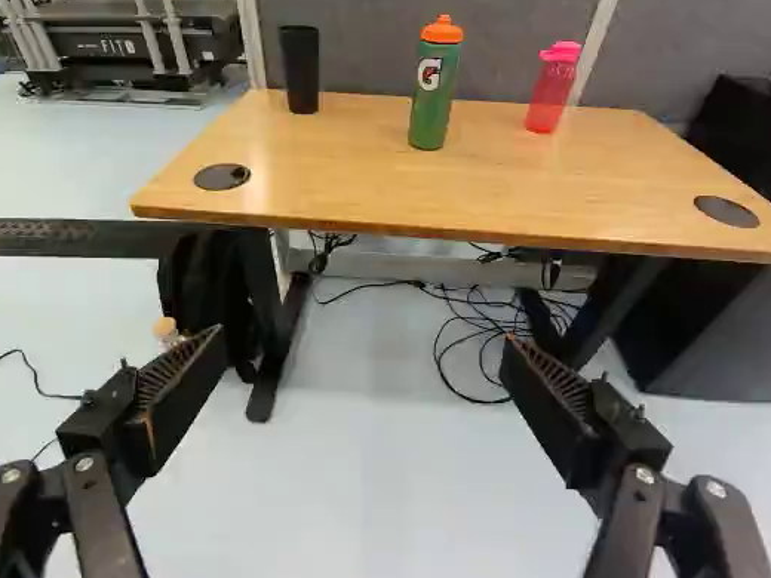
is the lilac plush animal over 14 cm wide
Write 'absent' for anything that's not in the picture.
absent
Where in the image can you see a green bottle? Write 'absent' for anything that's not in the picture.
(432, 105)
